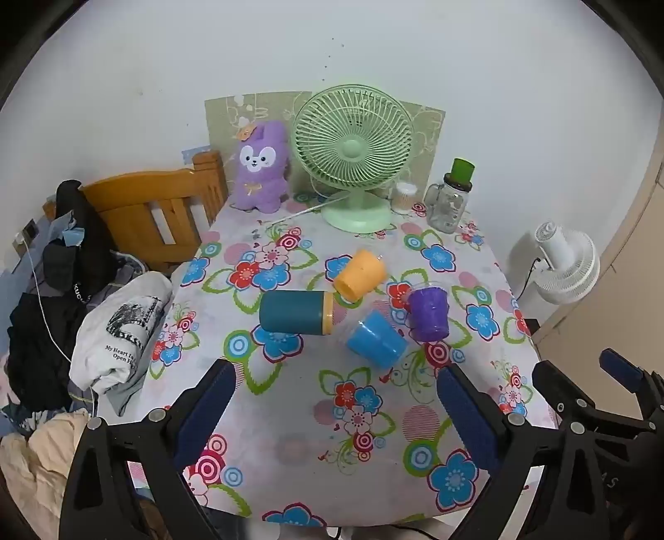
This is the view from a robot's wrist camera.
Explaining to a person looking back at the camera: is the purple cup at [427, 300] on their right or left relative to the purple plush rabbit at [261, 184]?
Left.
With a close-up lens at one fixed working distance, which of the blue cup at [374, 340] or the purple plush rabbit at [261, 184] would take less scanning to image completely?
The blue cup.
After a left-right flip of the image, is the purple plush rabbit at [261, 184] to the left or right of the orange cup at [365, 272]?
Right.
Sweeping a ruler's edge bottom-to-top across the picture, which object does it meet first, the purple plush rabbit at [261, 184] or the orange cup at [365, 272]?
The orange cup.
